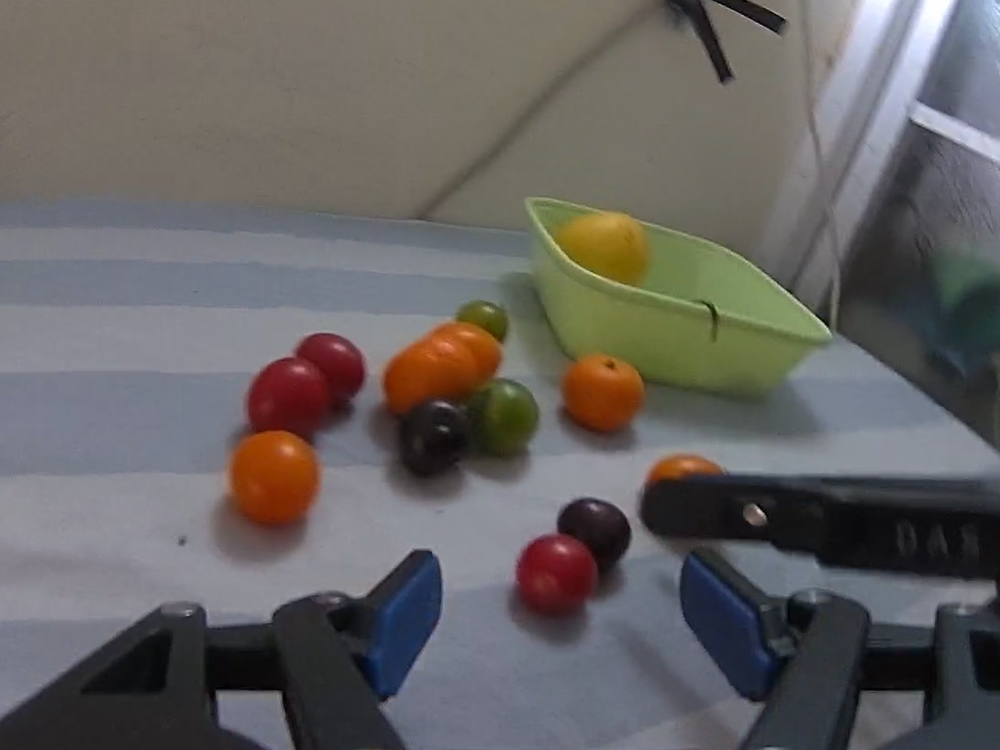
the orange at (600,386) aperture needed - 1.5 inches
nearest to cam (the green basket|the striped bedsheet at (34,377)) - The striped bedsheet
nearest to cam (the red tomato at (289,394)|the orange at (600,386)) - The red tomato
